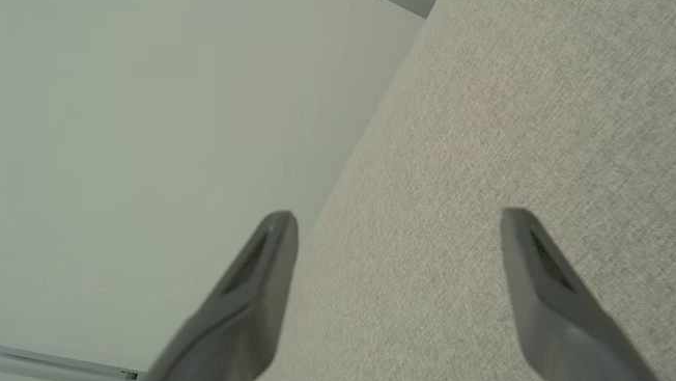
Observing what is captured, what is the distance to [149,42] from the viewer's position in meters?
0.768

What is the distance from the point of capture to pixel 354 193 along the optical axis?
452mm

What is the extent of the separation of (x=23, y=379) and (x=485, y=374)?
1.219 metres

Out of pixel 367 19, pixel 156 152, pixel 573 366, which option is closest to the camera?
pixel 573 366

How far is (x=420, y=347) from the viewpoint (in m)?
0.268

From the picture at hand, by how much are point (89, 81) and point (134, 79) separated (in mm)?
67

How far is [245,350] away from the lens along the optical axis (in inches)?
3.35

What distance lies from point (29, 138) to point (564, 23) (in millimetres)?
861

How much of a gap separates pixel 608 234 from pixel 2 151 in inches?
37.07

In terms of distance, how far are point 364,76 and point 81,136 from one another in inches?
18.33

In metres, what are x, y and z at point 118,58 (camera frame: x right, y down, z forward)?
(-0.323, -0.195, 0.783)

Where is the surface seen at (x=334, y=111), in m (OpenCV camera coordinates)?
(-0.004, -0.128, 0.836)

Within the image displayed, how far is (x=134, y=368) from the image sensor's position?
117.6 cm

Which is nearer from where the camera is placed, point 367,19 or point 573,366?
point 573,366

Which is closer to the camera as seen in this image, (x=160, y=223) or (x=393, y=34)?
(x=393, y=34)

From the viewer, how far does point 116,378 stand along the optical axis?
3.880ft

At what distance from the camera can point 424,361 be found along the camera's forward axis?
0.856 feet

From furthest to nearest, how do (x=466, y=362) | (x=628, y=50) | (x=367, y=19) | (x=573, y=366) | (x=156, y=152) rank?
(x=156, y=152) > (x=367, y=19) > (x=466, y=362) > (x=628, y=50) > (x=573, y=366)

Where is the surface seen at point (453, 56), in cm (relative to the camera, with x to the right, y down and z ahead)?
(7.9, -9.1, 34.3)

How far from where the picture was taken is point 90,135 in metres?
0.853

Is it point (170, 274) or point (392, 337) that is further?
point (170, 274)

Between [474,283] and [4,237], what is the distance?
984 millimetres

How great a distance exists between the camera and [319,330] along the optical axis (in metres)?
0.417
